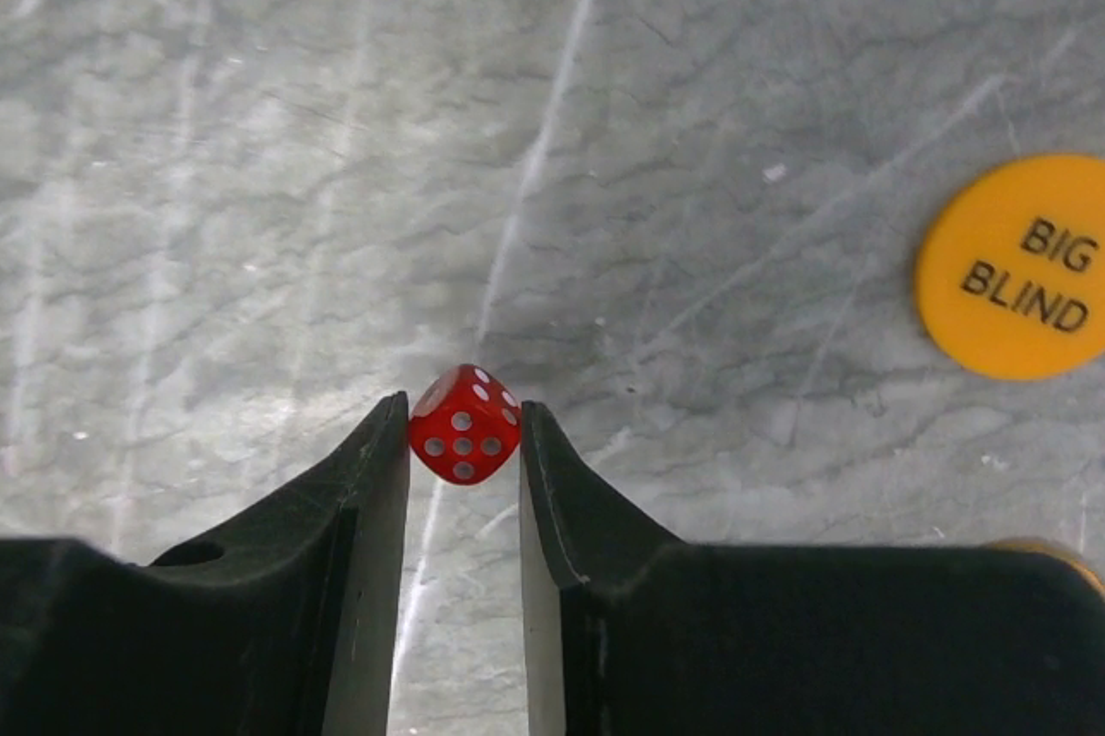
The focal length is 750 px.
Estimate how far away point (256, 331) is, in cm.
17.2
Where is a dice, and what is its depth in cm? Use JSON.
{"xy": [467, 409], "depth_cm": 14.3}
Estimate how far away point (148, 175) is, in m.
0.163
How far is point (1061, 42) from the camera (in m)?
0.145
